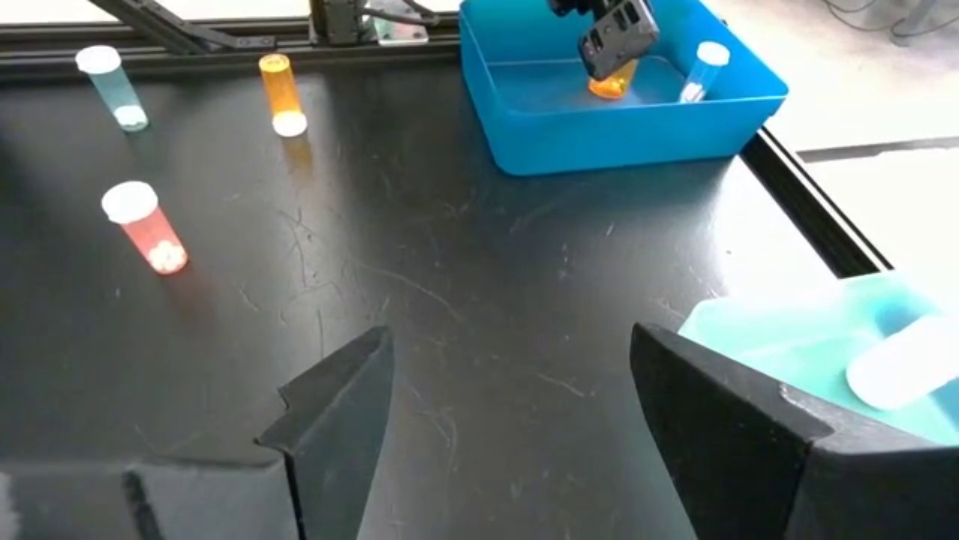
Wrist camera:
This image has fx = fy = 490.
how far do I still have to push forward to be even with the teal bin at (558, 129)
(Unit: centimeters) Just the number.

28.8

left or right of the gripper, the white round cap at (131, 201)?

left

Camera view: the teal bin at (558, 129) left or right of the gripper?

right

what's the in-plane offset to the white bottle at (907, 366) from the tool tip's line
(Unit: centimeters) Just the number. Positive means right and up.

23.7, -9.4

